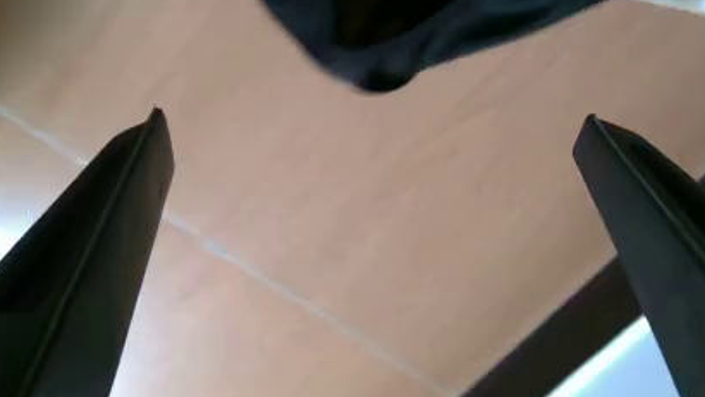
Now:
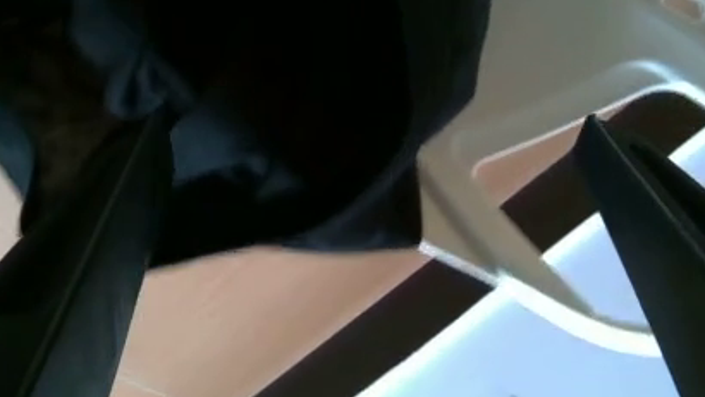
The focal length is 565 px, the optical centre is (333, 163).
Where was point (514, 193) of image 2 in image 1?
out of view
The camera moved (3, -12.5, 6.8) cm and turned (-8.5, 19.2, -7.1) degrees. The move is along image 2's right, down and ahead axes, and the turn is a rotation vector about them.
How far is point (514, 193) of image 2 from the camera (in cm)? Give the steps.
Same point in image 1: out of view, so can't triangulate
Depth: about 73.4 cm
